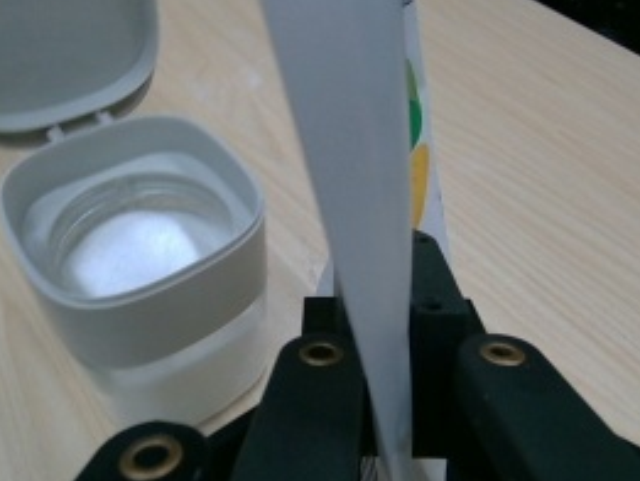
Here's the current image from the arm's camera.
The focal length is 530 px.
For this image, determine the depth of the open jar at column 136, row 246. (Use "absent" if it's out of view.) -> 0.193 metres
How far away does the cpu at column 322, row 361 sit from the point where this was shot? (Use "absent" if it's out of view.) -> absent
